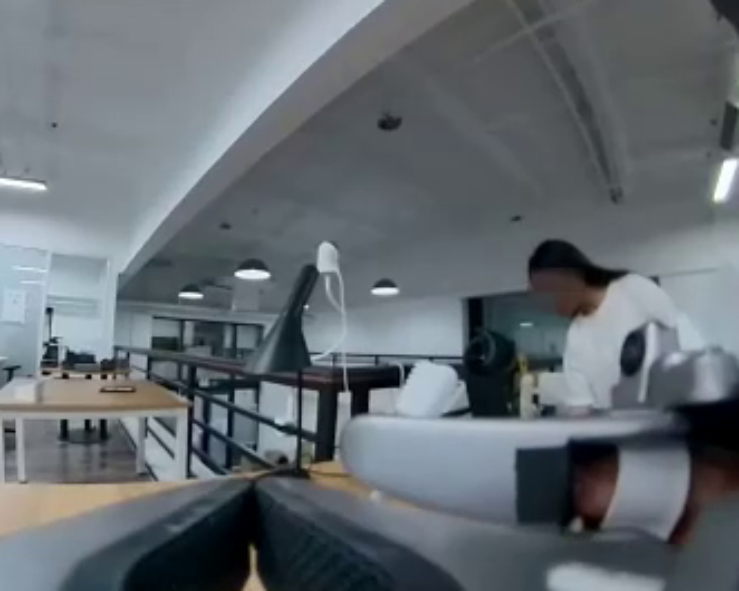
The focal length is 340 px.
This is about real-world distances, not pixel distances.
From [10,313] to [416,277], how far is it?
634.5 centimetres

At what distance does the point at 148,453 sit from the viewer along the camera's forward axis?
6.391 feet

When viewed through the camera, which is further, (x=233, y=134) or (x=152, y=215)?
(x=152, y=215)

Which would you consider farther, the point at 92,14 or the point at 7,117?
the point at 7,117

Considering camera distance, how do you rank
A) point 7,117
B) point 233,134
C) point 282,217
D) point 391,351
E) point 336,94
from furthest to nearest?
point 391,351 → point 282,217 → point 7,117 → point 233,134 → point 336,94

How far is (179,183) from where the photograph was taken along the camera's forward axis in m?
2.303

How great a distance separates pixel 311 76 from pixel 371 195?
3.621 meters

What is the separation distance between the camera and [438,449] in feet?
0.309

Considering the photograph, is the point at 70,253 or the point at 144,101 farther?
the point at 70,253

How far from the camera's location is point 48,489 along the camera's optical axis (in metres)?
0.374

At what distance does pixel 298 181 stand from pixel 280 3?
94.70 inches

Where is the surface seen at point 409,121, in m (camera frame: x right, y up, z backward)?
(0.484, 1.748, -3.397)

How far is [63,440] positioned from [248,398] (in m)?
5.276

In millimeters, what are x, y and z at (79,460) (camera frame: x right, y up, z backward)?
(-2106, -1314, -1742)

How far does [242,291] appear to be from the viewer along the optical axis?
585.0cm

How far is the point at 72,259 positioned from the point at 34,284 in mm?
654

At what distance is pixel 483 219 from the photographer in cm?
579.8

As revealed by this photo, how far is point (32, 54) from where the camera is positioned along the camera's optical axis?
151.6 centimetres

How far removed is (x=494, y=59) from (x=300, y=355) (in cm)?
315.9

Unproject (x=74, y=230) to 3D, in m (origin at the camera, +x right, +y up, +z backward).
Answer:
(-3.883, 0.980, -3.357)

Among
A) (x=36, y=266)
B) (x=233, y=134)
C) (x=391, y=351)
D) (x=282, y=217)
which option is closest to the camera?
(x=233, y=134)

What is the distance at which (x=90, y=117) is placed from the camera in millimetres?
2462

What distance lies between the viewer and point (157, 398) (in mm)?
1460
